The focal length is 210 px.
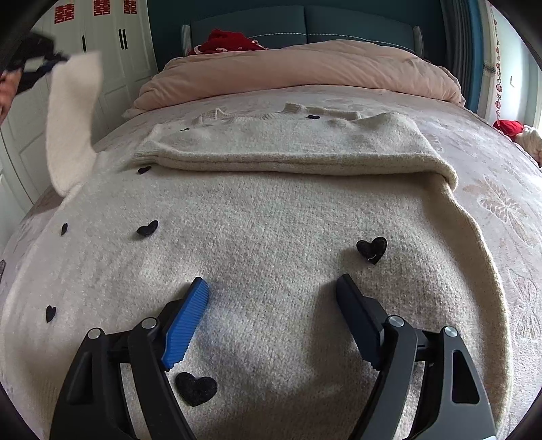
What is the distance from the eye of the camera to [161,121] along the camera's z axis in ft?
1.623

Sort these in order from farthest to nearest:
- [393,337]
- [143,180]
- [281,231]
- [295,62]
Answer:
[295,62] → [143,180] → [281,231] → [393,337]

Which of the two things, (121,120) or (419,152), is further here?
(121,120)

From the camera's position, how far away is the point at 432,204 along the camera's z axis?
0.141 meters

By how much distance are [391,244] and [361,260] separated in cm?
2.7

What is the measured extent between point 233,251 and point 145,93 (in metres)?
1.023

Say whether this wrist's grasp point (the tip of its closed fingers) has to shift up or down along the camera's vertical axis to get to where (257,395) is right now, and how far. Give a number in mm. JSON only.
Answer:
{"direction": "down", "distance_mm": 39}

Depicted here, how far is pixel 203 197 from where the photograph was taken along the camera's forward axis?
6.98 inches

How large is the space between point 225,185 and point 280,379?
0.522 feet

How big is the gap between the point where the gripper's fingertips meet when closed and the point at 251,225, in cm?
4.4

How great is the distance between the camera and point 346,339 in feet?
0.283

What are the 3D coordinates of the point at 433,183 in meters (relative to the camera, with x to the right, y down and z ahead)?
(0.152, -0.041, 0.151)

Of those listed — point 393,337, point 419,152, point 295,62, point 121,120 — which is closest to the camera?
point 393,337

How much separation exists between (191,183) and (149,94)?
885mm

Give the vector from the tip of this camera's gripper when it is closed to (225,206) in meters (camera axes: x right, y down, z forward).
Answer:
(-0.038, -0.054, 0.034)

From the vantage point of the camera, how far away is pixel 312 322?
0.312 feet

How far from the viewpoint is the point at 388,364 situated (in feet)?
0.162

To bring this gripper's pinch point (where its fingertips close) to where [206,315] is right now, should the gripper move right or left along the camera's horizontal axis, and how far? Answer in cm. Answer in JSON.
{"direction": "left", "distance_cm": 3.5}

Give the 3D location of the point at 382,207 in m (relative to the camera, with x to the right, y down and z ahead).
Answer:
(0.087, -0.016, 0.147)

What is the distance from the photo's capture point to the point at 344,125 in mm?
259

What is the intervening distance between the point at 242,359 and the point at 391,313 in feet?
0.259

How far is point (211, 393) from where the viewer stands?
0.071 m

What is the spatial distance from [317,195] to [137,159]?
0.886 ft

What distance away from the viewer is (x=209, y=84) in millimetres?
655

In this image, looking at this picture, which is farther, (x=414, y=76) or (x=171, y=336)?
(x=414, y=76)

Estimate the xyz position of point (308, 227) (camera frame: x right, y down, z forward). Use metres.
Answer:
(0.025, 0.000, 0.140)
